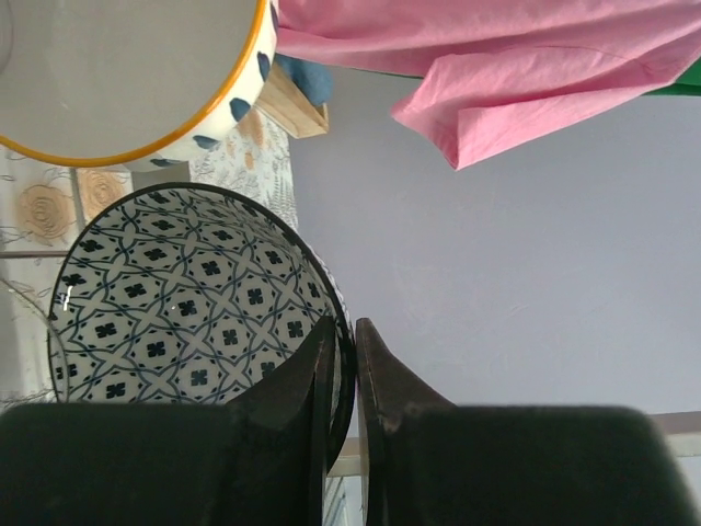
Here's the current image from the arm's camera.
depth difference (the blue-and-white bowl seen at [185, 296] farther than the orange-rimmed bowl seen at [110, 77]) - 2.6cm
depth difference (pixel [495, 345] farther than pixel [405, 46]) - 27.0cm
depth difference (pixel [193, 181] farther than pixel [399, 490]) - 30.7cm
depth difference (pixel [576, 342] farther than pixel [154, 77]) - 46.7cm
